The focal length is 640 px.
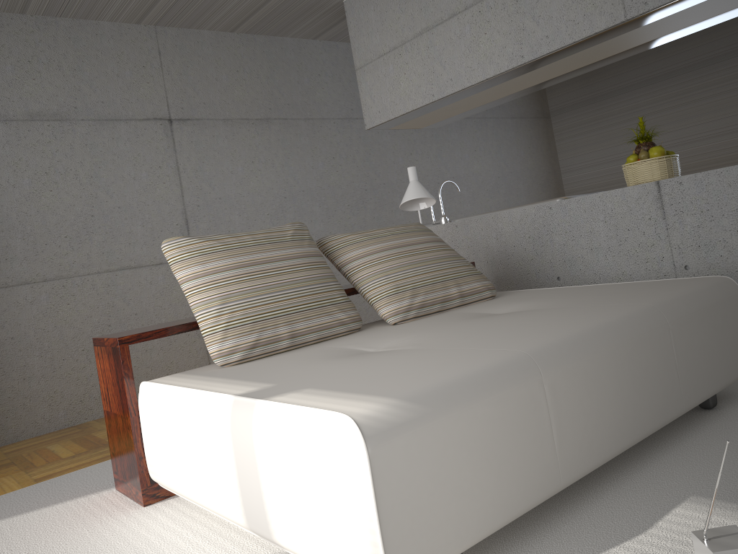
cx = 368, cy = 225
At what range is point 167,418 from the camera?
241 centimetres

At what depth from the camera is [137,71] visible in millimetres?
5380

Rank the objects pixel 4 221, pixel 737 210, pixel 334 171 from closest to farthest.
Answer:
pixel 737 210, pixel 4 221, pixel 334 171

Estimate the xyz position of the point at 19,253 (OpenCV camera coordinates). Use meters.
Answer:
(-2.56, 0.20, 4.65)

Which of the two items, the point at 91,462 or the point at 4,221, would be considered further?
the point at 4,221

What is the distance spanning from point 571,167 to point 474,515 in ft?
25.2

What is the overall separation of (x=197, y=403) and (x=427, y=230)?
1.92 metres

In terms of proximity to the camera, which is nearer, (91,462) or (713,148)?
(91,462)

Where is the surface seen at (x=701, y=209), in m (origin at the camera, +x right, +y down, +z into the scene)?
(1.82, -0.09, 3.49)

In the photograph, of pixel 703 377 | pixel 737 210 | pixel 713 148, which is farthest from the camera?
pixel 713 148

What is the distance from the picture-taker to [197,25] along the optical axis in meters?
5.69

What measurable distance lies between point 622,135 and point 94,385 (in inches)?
263

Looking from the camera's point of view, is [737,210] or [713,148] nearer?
[737,210]

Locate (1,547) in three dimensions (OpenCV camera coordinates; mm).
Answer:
(-1434, 1256, 2489)

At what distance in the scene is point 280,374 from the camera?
2265 mm

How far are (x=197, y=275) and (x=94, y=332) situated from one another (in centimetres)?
252

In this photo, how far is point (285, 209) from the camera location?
239 inches

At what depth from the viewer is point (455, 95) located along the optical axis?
4.89 meters

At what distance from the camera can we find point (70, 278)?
4.84 m

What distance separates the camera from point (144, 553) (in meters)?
2.20

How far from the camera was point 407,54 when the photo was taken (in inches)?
203

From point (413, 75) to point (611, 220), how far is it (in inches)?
79.9

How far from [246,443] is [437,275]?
65.5 inches
